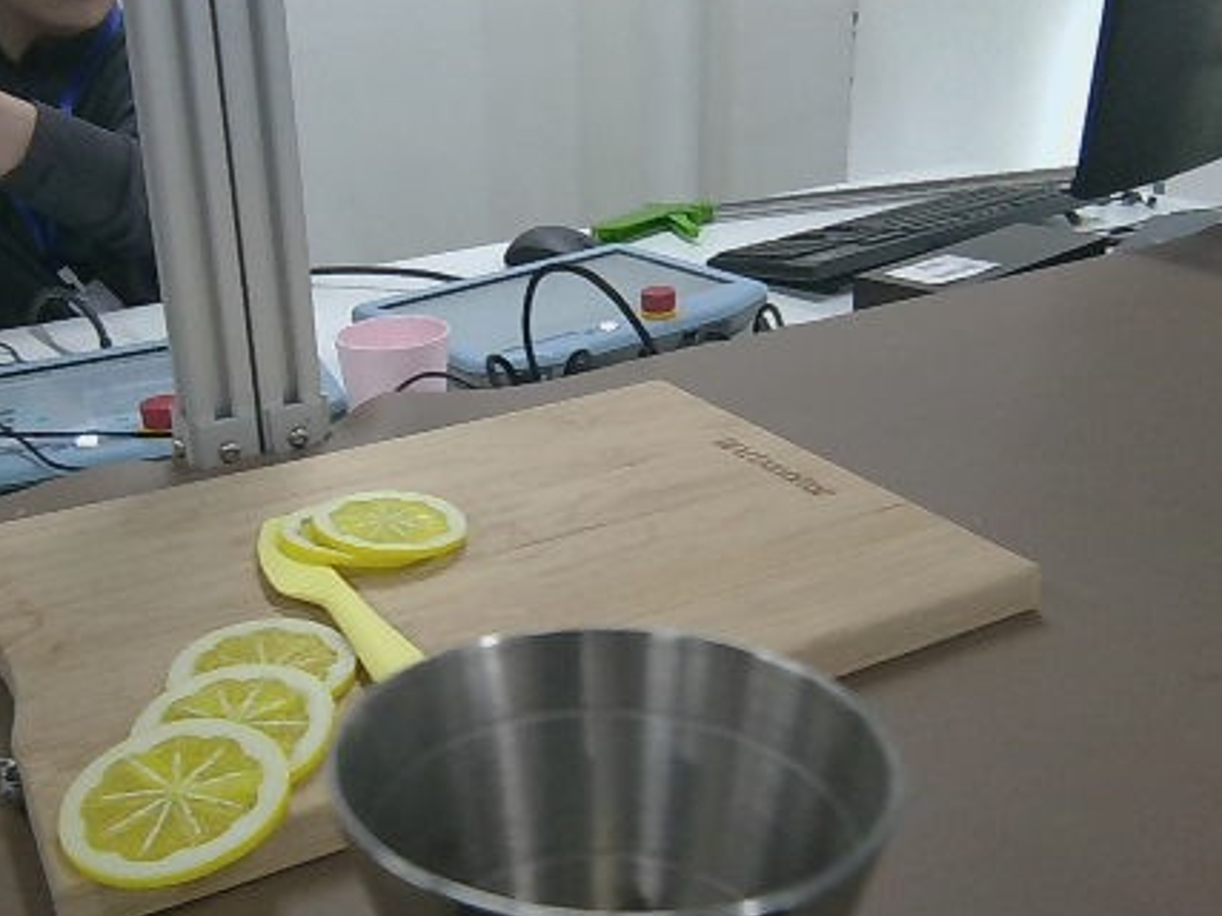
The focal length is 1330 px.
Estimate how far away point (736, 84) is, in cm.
253.9
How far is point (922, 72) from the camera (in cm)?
240.4
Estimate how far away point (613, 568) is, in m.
0.468
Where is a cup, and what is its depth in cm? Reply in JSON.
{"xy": [616, 831], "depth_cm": 13.9}
